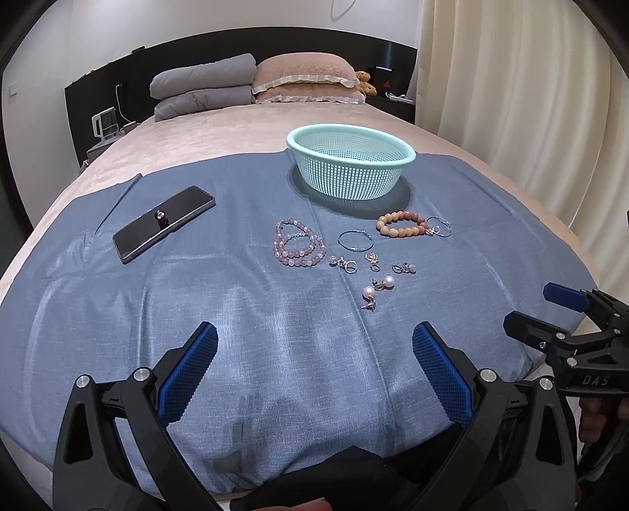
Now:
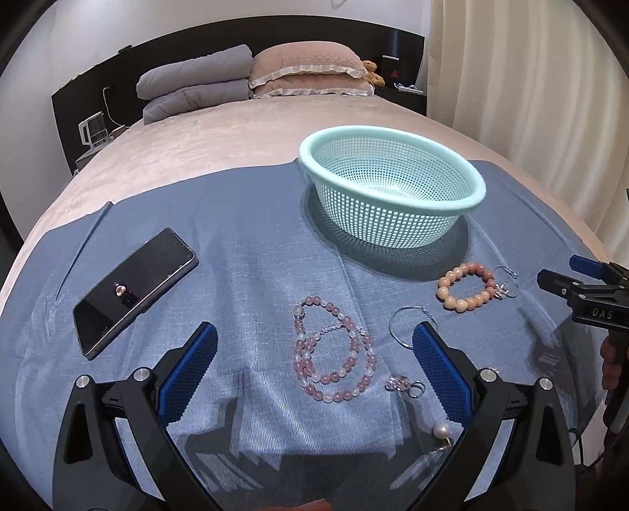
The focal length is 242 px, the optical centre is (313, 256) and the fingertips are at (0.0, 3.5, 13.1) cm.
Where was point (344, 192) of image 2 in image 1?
[314, 158]
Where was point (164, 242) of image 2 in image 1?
[191, 192]
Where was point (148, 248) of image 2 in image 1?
[179, 196]
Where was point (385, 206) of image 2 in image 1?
[340, 164]
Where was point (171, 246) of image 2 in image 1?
[197, 194]
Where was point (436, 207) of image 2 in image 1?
[376, 164]
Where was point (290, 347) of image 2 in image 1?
[271, 239]
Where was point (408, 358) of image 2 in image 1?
[347, 253]
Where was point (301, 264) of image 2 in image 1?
[283, 204]
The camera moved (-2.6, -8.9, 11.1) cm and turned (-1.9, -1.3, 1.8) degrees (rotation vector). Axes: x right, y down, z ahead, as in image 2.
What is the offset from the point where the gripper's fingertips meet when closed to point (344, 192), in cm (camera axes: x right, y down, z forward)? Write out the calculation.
In image 1: (314, 158)
Lens distortion: too large to triangulate
Estimated depth: about 18.1 cm
Right of the camera = (x - centre x) * depth / focal length = (344 - 313) * 18.1 / 242 = 2.3 cm
Down from the camera = (y - centre y) * depth / focal length = (192 - 256) * 18.1 / 242 = -4.8 cm
Offset = (right, down, depth) - fingertips = (2.3, -4.8, 18.1) - (0.0, 3.5, 13.1) = (2.3, -8.3, 5.0) cm
Between the fingers? no
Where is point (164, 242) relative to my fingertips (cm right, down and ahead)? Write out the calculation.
In image 1: (191, 192)
Lens distortion: too large to triangulate
Estimated depth: about 22.6 cm
Right of the camera: about -16.1 cm
Down from the camera: about -1.5 cm
Offset = (right, down, depth) - fingertips = (-16.1, -1.5, 22.6) - (0.0, 3.5, 13.1) = (-16.1, -5.0, 9.5) cm
Between the fingers? no
